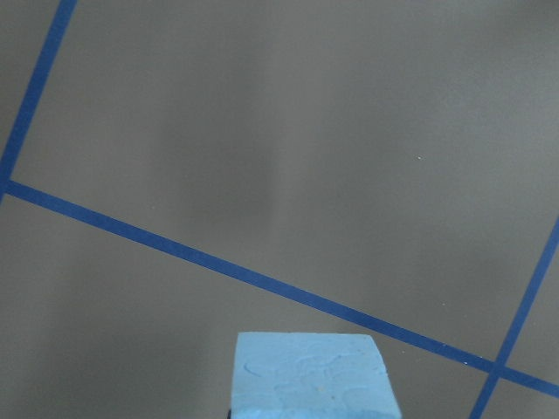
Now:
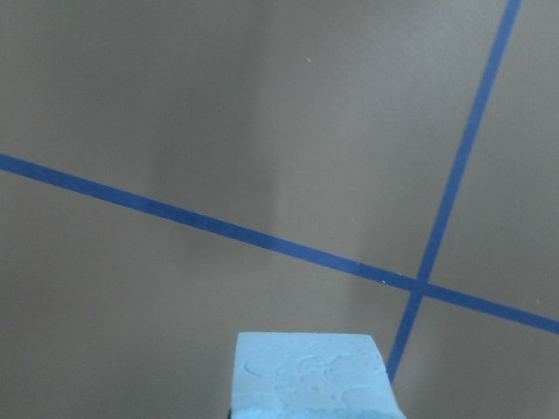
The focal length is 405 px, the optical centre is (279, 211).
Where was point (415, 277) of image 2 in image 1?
[493, 360]
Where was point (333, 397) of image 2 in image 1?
moved
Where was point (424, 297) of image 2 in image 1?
[500, 379]
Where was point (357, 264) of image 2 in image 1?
[443, 345]
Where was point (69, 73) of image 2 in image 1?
[205, 162]
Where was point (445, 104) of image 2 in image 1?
[537, 205]
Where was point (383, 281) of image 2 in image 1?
[465, 362]
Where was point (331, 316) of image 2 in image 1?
[415, 391]
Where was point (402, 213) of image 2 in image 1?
[488, 302]
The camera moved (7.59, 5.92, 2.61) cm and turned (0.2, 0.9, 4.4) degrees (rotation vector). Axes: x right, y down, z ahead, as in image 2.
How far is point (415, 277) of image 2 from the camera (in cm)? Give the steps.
Same point in image 1: (493, 360)
Lens distortion: small
Corrected for the turn = (493, 360) rotated by (-0.2, -0.9, -4.4) degrees = (496, 344)
Disparity in x = 496 - 415 = 81 px
Pixels from centre = 496 - 279 = 217 px
Depth = (focal length * move right - pixels from centre * move ahead) / disparity = (405 * 7.59 - 217 * 2.61) / 81 = (3073.95 - 566.37) / 81 = 2507.58 / 81 = 31.0 cm
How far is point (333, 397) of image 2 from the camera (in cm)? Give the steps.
Same point in image 1: it moved, so can't triangulate
Depth by eye ≈ 12.9 cm
